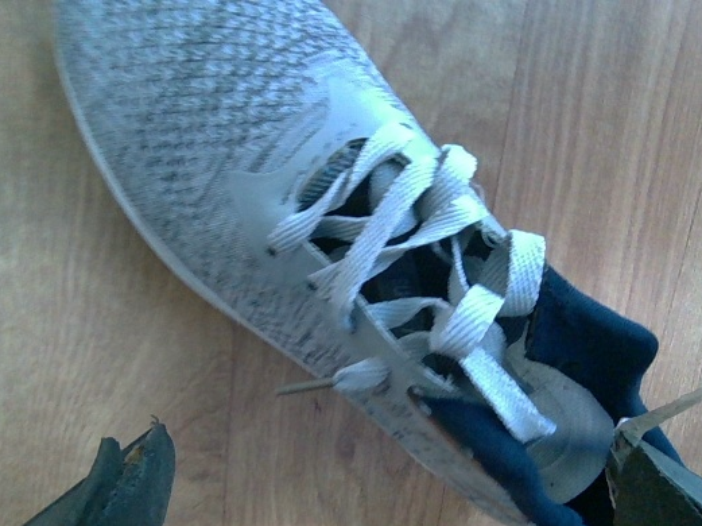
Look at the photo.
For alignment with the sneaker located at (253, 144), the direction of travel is left.
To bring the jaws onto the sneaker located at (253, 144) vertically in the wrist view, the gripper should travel 0.041 m up.
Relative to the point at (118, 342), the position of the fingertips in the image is lower.
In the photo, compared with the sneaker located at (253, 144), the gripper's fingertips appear lower.
